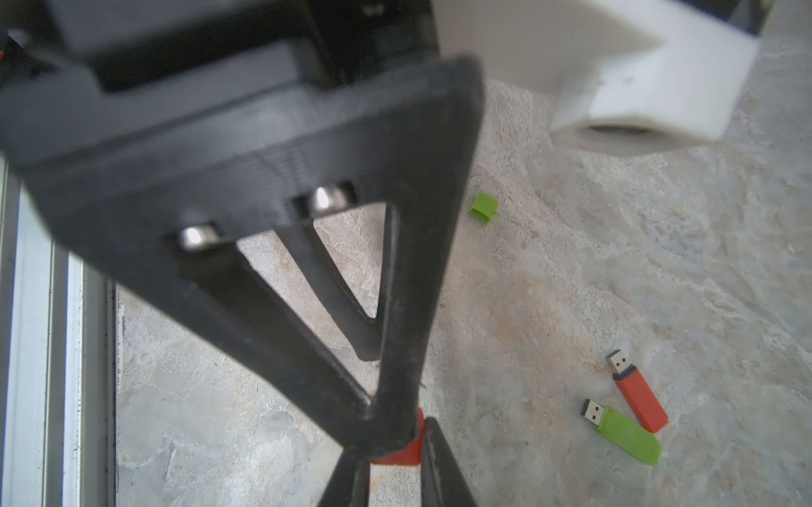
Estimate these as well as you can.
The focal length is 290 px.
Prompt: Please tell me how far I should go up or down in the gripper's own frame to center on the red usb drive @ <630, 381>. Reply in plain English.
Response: In the end effector's frame, the vertical correction needed to align with the red usb drive @ <630, 381> is 7.2 centimetres down.

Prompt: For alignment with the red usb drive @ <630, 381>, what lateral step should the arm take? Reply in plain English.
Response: The horizontal offset in the image from the tool tip to the red usb drive @ <630, 381> is 16.9 centimetres right.

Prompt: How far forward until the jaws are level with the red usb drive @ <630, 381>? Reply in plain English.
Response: Projected onto the approach axis, the distance from the fingertips to the red usb drive @ <630, 381> comes to 8.8 centimetres.

